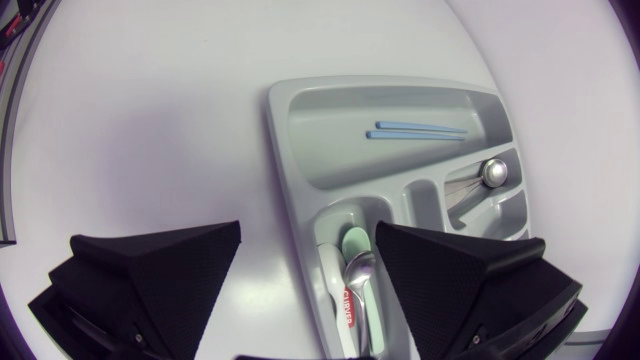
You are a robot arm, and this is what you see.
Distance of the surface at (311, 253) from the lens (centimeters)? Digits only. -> 13.7
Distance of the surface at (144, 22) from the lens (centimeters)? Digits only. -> 15.2
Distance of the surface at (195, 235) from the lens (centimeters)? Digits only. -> 6.5
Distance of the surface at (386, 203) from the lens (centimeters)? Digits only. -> 15.3
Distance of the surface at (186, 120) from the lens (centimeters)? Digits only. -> 15.5
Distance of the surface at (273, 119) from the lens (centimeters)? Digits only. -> 14.6
